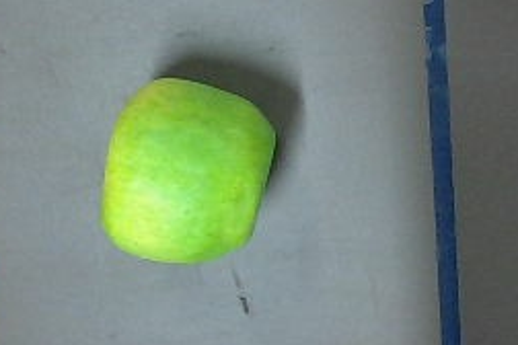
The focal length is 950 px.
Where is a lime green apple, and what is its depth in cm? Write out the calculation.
Position in the image: (192, 148)
Edge pixels: (161, 261), (209, 86)
Apparent span = √((209 - 161)² + (261 - 86)²) = 181 px
Actual span ≈ 7.6 cm
Distance = focal length · actual span / apparent span = 950 · 7.6 / 181 = 39.9 cm
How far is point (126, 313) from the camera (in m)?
0.48
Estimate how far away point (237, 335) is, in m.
0.48
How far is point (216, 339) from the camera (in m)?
0.48
